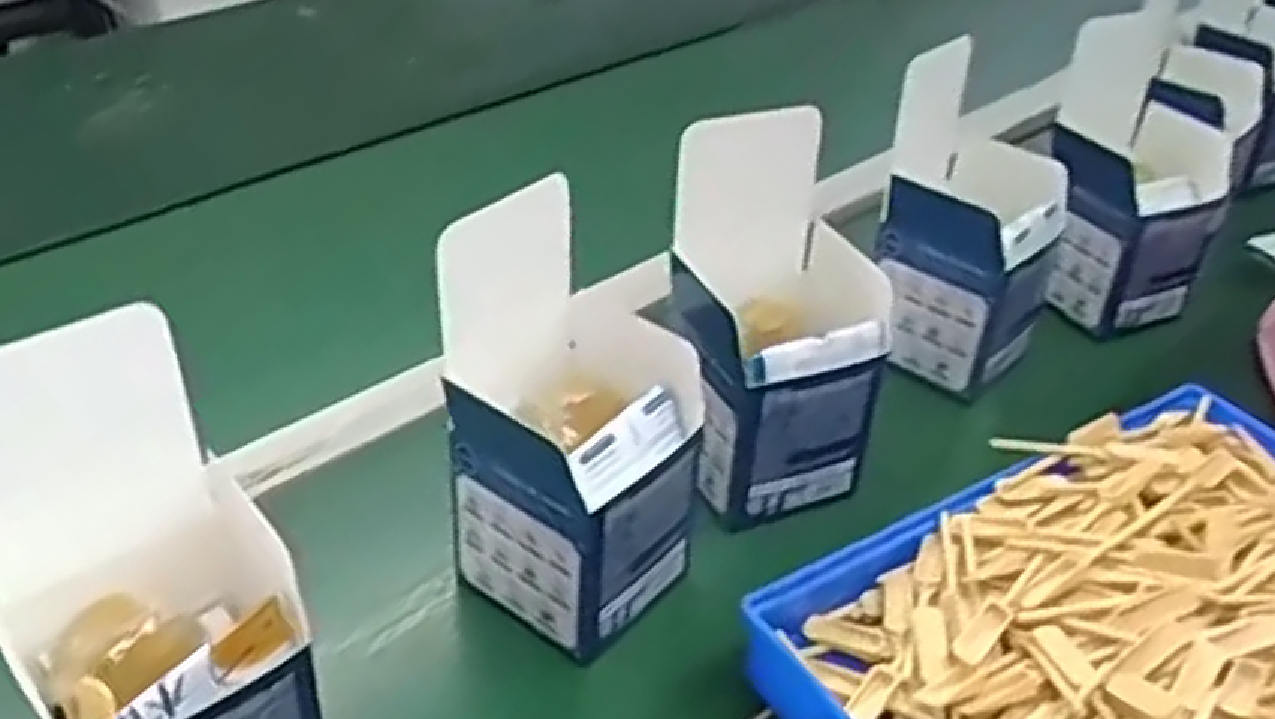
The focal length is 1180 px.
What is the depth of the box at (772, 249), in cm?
58.4
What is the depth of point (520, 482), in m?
0.47
